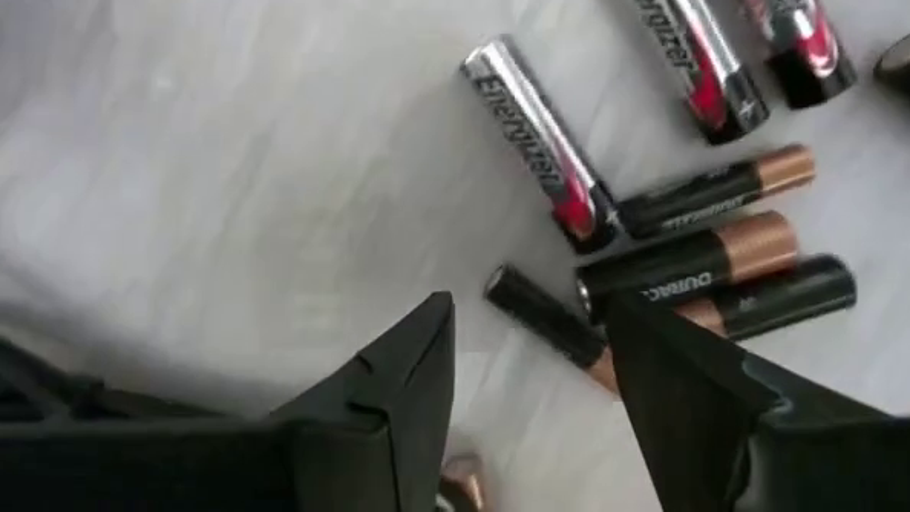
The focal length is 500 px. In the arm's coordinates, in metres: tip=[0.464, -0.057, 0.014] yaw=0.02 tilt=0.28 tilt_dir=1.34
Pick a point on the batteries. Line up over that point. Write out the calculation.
Batteries: pixel (674, 204)
Going straight down, the gripper lands at: (531, 313)
Error right in the picture ≈ 0.033 m
Error up in the picture ≈ 0.026 m
Picture right, in the arm's axes = (cos(yaw), sin(yaw)) = (cos(0.02), sin(0.02)) = (1.000, 0.020)
Picture up, in the arm's axes = (-sin(yaw), cos(yaw)) = (-0.020, 1.000)
Move = error right × picture right + error up × picture up = 0.033 × (1.000, 0.020) + 0.026 × (-0.020, 1.000) = (0.032, 0.027) m
Target = tip + move = (0.464, -0.057) + (0.032, 0.027) = (0.496, -0.030) m
Length of the move = √(0.032² + 0.027²) = 0.042 m
Already lined up (within 0.02 m)? 0.042 ≥ 0.02, so no
